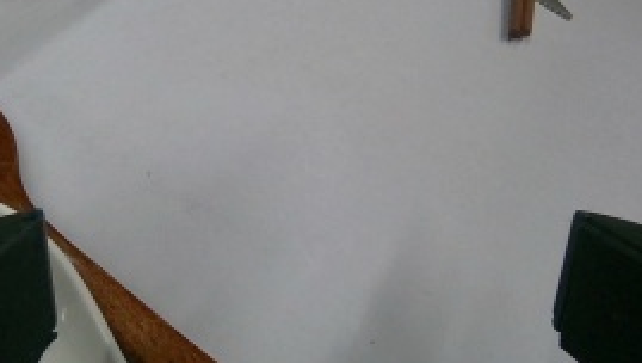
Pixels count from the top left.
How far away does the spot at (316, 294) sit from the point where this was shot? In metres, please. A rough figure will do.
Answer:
0.15
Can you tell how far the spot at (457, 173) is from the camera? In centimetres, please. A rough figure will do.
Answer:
19
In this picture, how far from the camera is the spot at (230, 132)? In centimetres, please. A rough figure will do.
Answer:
17
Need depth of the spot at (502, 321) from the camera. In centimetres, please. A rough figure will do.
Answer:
15
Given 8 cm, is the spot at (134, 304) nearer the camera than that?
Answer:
No.
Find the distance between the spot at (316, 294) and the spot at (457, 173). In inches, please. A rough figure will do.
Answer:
3
